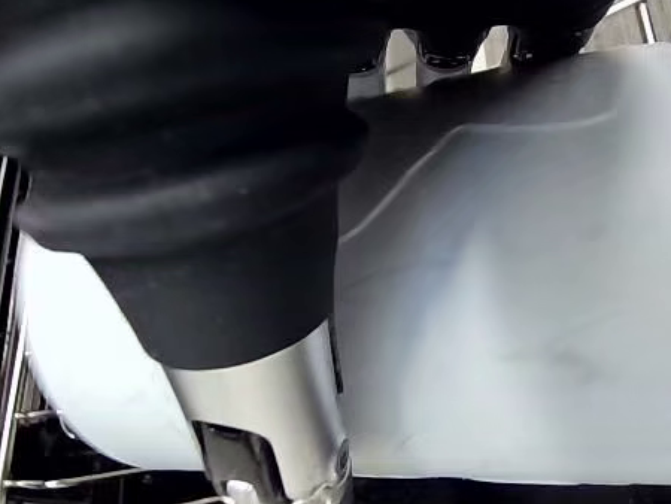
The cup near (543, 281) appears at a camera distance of 2.9 inches.
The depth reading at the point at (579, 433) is 2.9 inches.
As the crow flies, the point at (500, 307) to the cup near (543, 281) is 0.3 inches.
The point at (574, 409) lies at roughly 2.9 inches from the camera.
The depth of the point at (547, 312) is 2.9 inches.
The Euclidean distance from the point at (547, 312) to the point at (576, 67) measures 1.8 inches.
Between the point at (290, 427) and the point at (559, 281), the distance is 2.0 inches.
